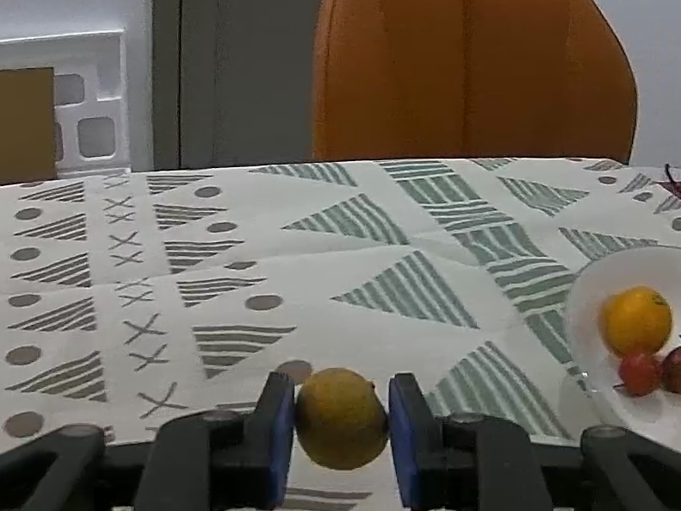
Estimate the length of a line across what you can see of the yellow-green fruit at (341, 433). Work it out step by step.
True span ≈ 2.2 cm
Endpoints: (341, 368), (341, 469)
Span in the image = 469 - 368 = 101 px
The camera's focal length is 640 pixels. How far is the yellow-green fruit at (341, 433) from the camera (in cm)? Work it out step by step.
Distance = focal length · true span / span in the image = 640 · 2.2 / 101 = 13.9 cm
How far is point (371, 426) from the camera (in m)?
0.132
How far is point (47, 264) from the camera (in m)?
0.346
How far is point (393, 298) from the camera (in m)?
0.348
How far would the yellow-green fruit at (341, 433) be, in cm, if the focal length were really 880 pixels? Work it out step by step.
Distance = focal length · true span / span in the image = 880 · 2.2 / 101 = 19.2 cm
